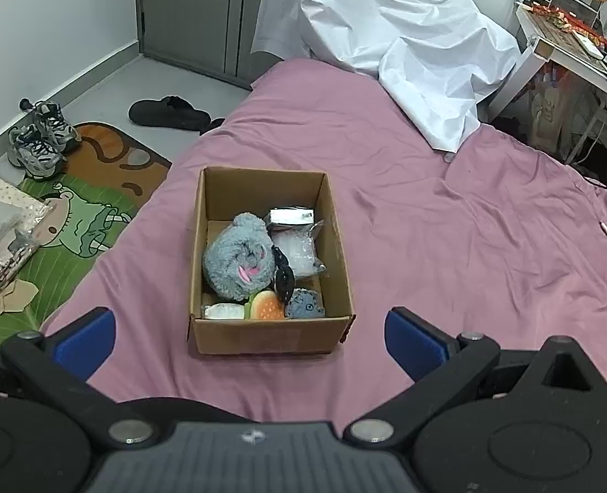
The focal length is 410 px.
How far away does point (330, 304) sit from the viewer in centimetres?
45.1

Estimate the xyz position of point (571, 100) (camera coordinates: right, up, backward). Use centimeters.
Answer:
(78.5, 39.0, -94.7)

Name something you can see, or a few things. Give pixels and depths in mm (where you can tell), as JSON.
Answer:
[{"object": "burger-shaped toy", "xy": [267, 307], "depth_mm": 431}, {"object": "grey plush toy", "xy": [235, 257], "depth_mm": 446}, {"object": "clear plastic packet", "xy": [299, 249]}, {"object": "open cardboard box", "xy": [269, 335], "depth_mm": 386}, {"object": "white sheet", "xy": [377, 21], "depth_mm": 866}, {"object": "small grey-blue plush", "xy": [307, 305], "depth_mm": 450}]

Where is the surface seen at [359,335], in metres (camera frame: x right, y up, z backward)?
(0.067, -0.104, -0.471)

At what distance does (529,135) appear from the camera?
3.537 feet

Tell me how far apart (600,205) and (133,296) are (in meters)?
0.889

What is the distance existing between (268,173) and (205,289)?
157 millimetres

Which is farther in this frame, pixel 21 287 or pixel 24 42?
pixel 24 42

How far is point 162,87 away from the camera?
4.805 ft

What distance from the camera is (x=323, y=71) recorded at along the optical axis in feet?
2.644

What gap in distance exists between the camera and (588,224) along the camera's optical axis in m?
0.676

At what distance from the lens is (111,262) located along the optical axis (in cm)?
46.4

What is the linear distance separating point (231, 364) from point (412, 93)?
640 millimetres

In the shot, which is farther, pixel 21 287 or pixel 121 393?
pixel 21 287

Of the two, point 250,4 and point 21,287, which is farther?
point 250,4

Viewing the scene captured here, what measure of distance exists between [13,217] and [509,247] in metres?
1.151

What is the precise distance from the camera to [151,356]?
0.407 m

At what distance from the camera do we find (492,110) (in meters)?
0.982
